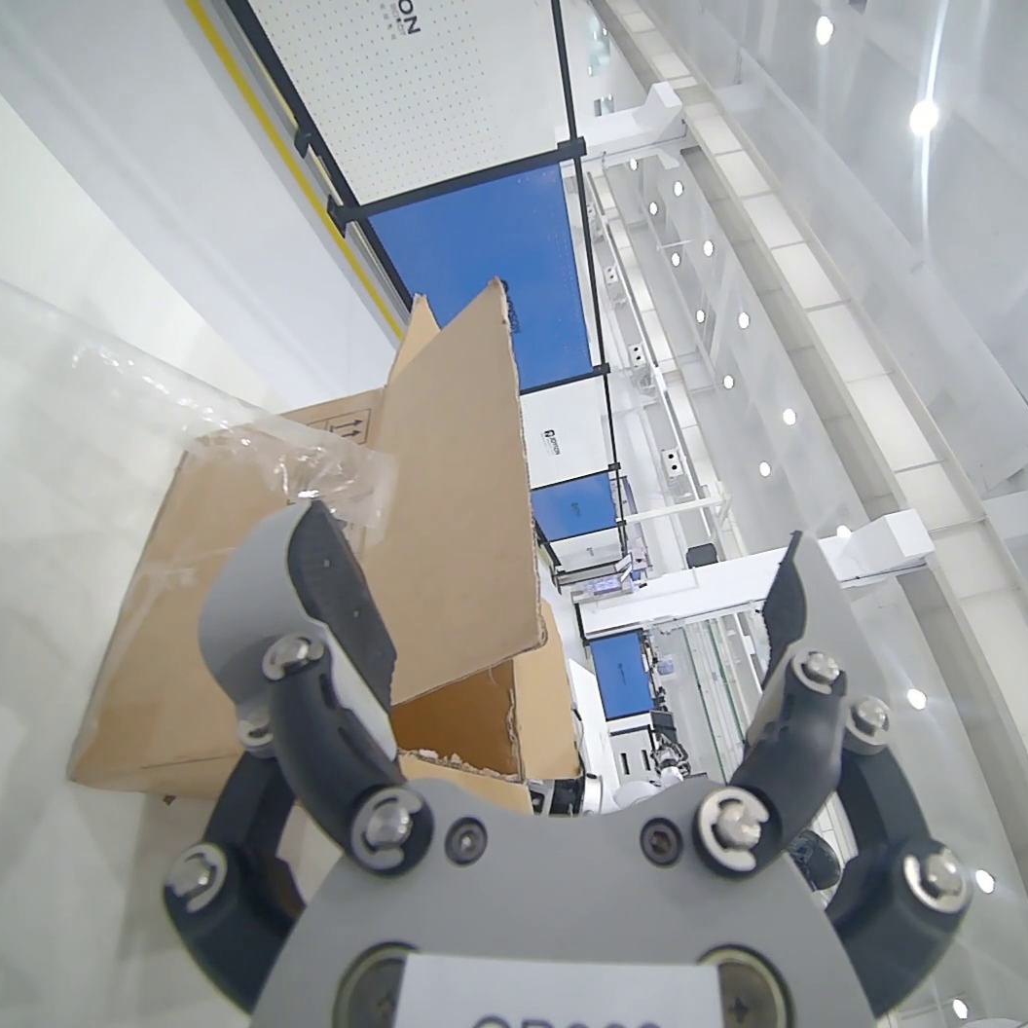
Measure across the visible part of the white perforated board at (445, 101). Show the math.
Real span ≈ 99.2 cm
Edge pixels: (304, 101), (560, 101)
Apparent span = 560 - 304 = 256 px
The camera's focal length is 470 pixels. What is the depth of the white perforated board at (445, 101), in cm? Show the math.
Depth = focal length × real span / apparent span = 470 × 99.2 / 256 = 182.1 cm
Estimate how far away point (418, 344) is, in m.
0.38
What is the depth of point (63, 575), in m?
0.24
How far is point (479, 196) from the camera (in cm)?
209.4
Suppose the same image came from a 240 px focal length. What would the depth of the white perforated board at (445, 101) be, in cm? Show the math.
Depth = focal length × real span / apparent span = 240 × 99.2 / 256 = 93.0 cm
